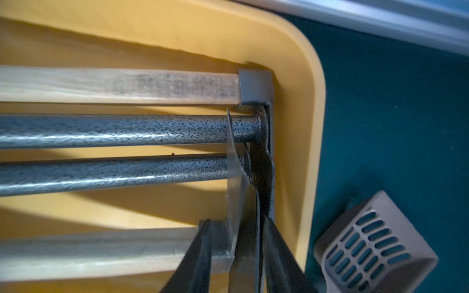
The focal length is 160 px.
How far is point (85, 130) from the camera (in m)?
0.11
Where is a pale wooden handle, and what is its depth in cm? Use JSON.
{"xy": [95, 86], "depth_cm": 10.8}
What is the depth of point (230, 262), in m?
0.13
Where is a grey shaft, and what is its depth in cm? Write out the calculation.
Position in the image: (140, 129)
Opposite edges: (113, 115), (113, 145)
Apparent size = 145 − 115 = 30 px
Physical size ≈ 2.1 cm
Depth = focal length × physical size / apparent size = 160 × 2.1 / 30 = 11.2 cm
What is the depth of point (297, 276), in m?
0.06
